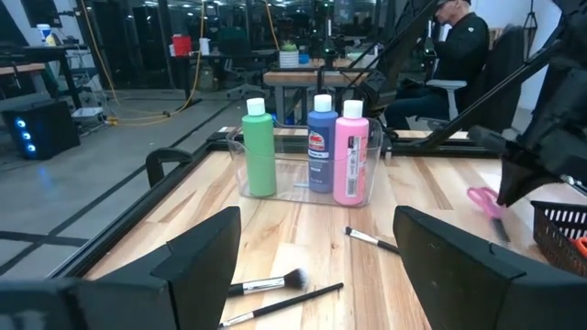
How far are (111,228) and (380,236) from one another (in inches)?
14.99

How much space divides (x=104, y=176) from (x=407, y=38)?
8.698 ft

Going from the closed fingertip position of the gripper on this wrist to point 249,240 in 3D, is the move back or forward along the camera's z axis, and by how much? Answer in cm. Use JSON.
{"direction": "forward", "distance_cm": 30.5}

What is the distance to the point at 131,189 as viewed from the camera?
7.369ft

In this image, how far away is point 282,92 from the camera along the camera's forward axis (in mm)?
1932

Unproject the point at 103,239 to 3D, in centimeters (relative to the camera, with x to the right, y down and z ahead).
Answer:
(-25.9, 9.7, 39.5)

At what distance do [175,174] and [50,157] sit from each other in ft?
10.293

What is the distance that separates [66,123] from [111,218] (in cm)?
179.9

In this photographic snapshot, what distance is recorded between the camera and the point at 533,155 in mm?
405

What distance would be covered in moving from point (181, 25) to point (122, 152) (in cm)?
243.2

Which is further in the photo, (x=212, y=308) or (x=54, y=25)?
(x=54, y=25)

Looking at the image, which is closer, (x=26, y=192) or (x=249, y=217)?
(x=249, y=217)

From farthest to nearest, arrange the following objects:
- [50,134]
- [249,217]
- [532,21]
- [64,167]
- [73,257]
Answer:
1. [532,21]
2. [50,134]
3. [64,167]
4. [249,217]
5. [73,257]

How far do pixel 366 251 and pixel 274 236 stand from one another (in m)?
0.127

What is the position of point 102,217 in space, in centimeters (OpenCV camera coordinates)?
(-125.5, 32.4, 191.1)

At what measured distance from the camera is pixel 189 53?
3.644m

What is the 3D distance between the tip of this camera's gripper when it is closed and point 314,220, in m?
0.351

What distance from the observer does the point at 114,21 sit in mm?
4318

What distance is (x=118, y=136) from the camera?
335.8 centimetres

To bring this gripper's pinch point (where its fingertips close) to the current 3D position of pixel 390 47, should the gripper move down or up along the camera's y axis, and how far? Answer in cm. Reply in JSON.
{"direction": "up", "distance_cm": 24.8}

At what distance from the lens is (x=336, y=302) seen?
1.037 ft

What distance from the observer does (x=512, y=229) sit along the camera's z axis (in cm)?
42.2

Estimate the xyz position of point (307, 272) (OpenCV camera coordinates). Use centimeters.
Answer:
(1.5, 12.7, 35.8)

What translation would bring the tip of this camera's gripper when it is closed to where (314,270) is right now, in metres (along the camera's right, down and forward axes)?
(0.012, 0.106, 0.251)

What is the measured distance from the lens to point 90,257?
371 mm

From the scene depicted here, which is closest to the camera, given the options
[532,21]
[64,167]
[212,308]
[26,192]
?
[212,308]

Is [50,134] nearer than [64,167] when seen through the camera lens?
No
